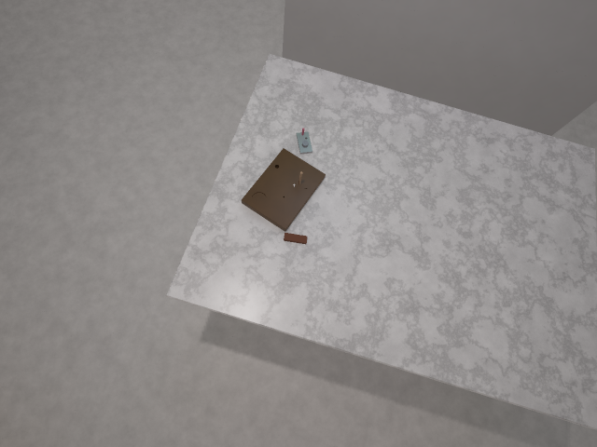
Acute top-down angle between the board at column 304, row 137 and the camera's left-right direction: 80°
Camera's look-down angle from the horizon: 69°
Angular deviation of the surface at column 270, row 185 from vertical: 90°
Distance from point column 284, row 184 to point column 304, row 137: 7.1 inches
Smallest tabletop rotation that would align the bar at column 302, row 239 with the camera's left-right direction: 8°
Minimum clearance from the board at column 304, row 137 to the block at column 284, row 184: 0.9 inches
